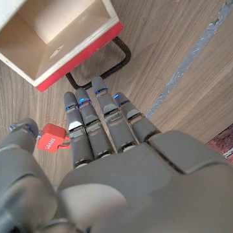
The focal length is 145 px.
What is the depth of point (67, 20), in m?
0.20
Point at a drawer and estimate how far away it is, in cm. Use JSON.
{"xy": [54, 33], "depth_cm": 21.4}
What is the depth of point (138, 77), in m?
0.29
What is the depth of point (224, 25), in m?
0.23
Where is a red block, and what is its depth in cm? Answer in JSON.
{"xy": [52, 140], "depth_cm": 33.5}
